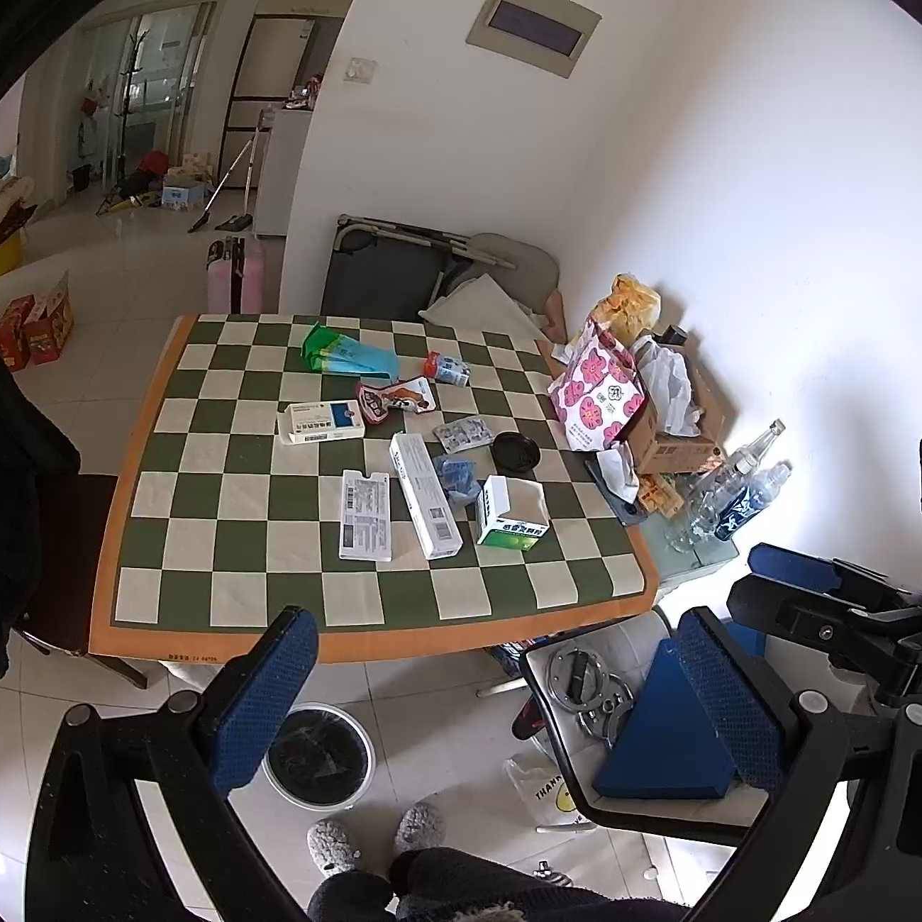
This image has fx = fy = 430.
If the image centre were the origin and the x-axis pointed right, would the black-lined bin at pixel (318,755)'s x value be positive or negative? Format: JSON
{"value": "negative"}
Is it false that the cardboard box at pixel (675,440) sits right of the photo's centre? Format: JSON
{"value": "no"}
